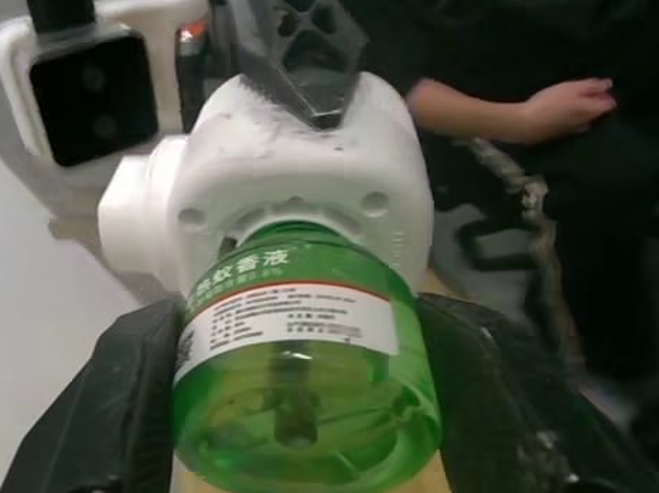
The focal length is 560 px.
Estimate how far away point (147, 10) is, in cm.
18.2
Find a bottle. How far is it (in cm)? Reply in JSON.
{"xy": [296, 376], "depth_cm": 7.5}
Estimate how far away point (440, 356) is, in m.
0.08
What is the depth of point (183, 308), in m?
0.09
